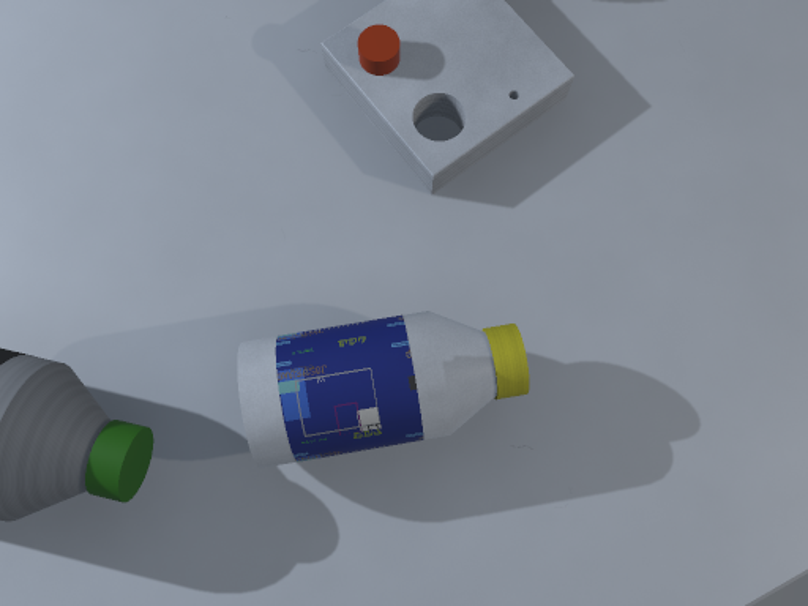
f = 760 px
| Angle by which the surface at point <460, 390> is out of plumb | 48 deg |
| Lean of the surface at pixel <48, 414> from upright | 47 deg |
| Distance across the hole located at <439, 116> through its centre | 0.025 m |
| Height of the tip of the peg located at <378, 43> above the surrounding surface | 0.011 m |
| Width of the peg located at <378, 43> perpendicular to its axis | 0.019 m |
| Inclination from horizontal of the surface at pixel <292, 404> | 15 deg |
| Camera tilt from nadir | 15 deg |
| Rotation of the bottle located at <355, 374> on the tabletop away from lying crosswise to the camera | 10 deg |
